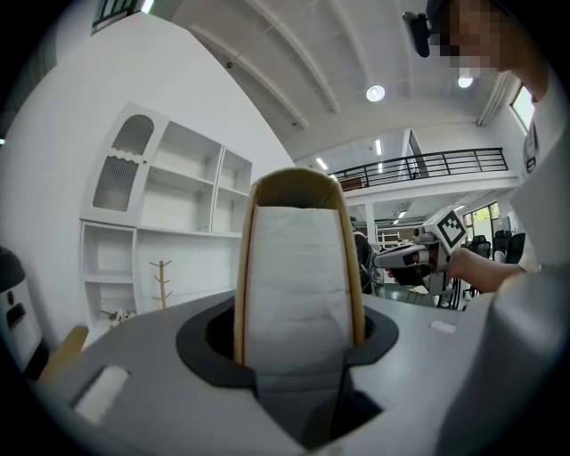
Of the point at (x=340, y=105) and the point at (x=330, y=272), the one sitting further away is the point at (x=340, y=105).
Of the book at (x=298, y=276) and the point at (x=348, y=195), the one sitting further away is the point at (x=348, y=195).
Of the point at (x=305, y=116) and the point at (x=212, y=124), the one sitting further away is the point at (x=305, y=116).
From where the picture was taken, the point at (x=243, y=210) is about 1015 millimetres away.
In this image, the depth of the point at (x=226, y=134) is roughly 1054 millimetres.
